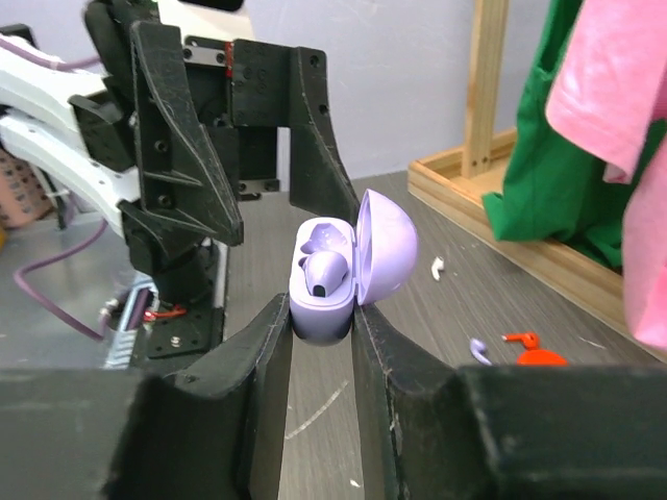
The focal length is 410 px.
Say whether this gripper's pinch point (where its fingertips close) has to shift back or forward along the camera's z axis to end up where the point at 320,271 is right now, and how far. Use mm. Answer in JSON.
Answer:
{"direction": "back", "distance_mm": 26}

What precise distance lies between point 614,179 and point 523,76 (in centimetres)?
52.5

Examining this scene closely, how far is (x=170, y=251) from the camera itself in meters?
0.423

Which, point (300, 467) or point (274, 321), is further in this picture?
point (300, 467)

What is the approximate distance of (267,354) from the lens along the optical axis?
90 mm

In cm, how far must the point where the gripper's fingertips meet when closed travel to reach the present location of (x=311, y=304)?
2.9

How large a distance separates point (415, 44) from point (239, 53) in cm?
52.7

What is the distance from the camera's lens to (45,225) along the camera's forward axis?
0.729 m

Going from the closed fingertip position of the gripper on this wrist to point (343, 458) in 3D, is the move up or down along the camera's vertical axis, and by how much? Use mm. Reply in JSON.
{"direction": "down", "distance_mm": 153}

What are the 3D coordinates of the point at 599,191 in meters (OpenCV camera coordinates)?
(0.293, -0.069, 0.437)

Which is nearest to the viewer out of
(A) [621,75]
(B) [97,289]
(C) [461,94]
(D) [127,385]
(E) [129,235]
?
(D) [127,385]

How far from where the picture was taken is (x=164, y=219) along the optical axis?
0.225 meters

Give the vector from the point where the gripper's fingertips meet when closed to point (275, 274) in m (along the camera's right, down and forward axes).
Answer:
(-0.067, 0.008, 0.396)

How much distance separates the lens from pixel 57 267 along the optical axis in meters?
0.619

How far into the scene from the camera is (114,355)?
45.9 centimetres

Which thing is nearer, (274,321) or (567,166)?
(274,321)

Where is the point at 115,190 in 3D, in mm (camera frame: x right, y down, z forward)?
(-221, -67, 422)

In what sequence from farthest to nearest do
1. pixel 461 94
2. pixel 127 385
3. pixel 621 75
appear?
pixel 461 94 → pixel 621 75 → pixel 127 385

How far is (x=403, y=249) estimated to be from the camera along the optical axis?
0.121 m

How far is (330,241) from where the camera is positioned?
144 millimetres

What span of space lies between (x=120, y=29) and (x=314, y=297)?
0.844 feet

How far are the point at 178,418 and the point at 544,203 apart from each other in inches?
17.41

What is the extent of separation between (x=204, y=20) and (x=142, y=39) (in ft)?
0.204

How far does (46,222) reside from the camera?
28.93 inches

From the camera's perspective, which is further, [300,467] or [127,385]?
[300,467]

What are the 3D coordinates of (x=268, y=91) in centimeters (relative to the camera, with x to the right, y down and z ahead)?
(-3.7, -10.2, 25.5)

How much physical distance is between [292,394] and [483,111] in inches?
19.39
